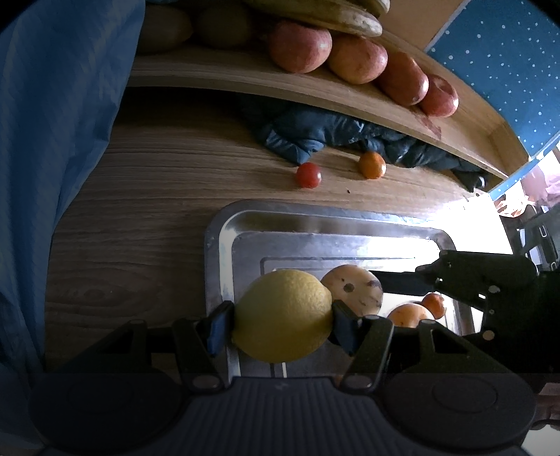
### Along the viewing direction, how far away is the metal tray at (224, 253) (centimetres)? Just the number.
18

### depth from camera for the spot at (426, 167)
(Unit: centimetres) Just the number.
35

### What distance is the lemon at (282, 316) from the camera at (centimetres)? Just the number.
13

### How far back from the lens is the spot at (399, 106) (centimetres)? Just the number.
26

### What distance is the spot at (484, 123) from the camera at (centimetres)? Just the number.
37

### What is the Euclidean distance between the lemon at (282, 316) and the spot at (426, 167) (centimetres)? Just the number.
36

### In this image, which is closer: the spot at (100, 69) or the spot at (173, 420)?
spot at (173, 420)

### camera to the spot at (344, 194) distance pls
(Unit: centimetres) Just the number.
26

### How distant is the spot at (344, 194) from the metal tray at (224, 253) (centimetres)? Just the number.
14

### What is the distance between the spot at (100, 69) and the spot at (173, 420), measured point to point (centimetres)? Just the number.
20

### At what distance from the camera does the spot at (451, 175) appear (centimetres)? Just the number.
38

